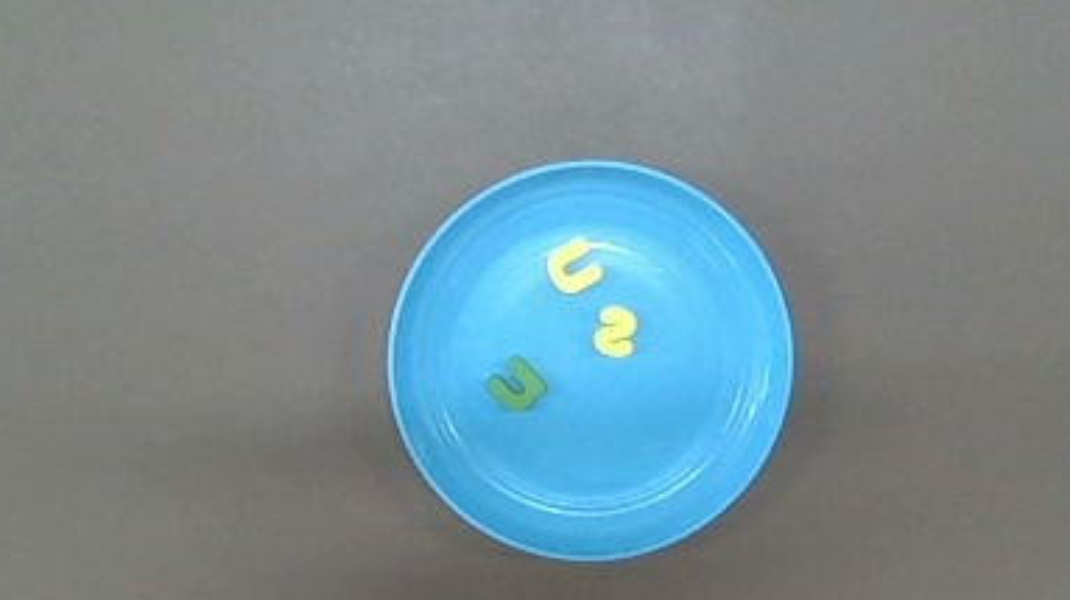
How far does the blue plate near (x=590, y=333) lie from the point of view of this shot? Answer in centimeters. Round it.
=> 54 cm
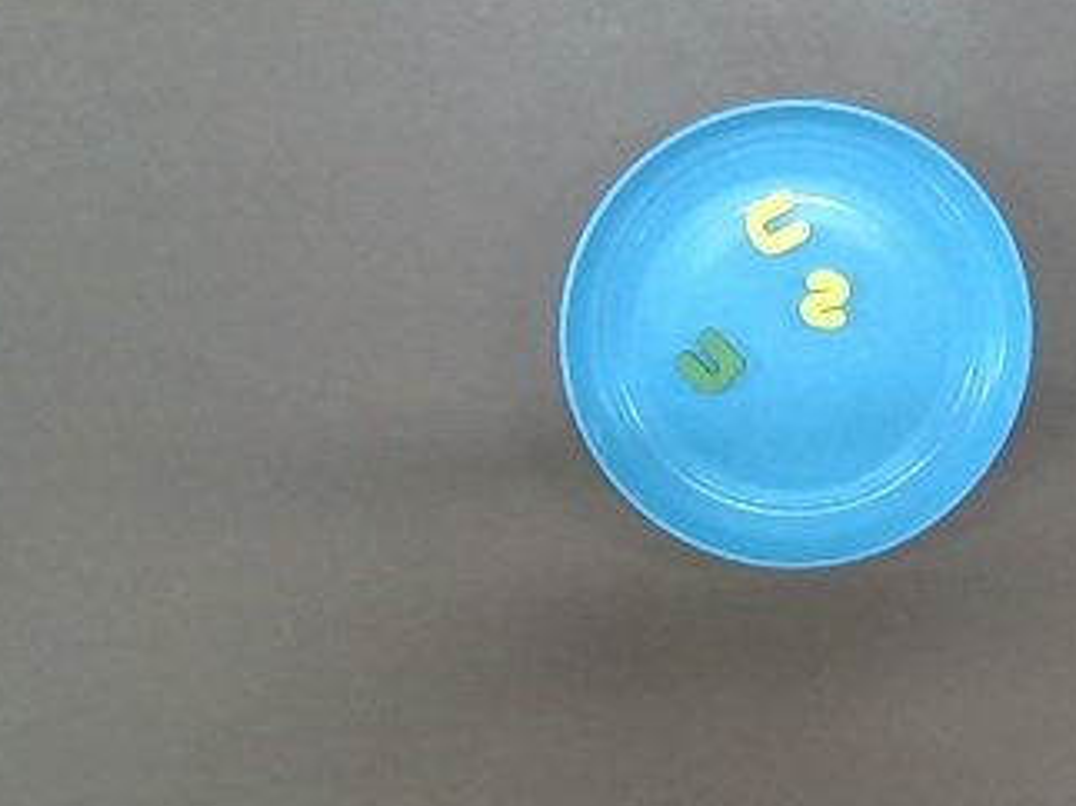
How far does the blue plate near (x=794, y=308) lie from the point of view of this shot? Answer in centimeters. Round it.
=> 55 cm
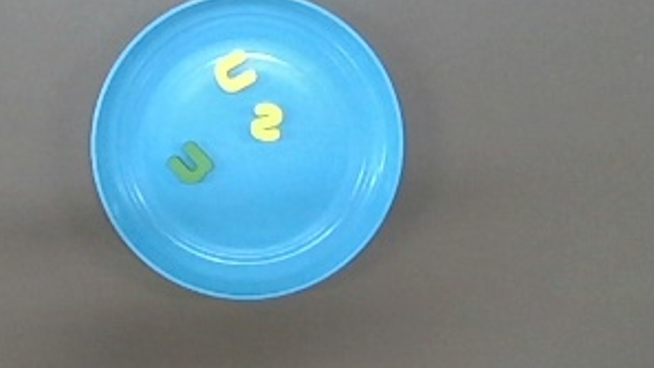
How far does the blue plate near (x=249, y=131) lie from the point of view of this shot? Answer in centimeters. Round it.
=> 55 cm
